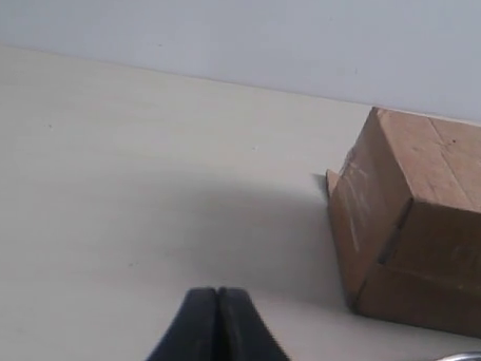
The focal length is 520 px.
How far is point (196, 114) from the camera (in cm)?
59.3
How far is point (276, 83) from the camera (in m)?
0.690
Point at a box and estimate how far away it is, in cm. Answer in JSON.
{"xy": [450, 242], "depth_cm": 32.8}
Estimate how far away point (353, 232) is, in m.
0.393
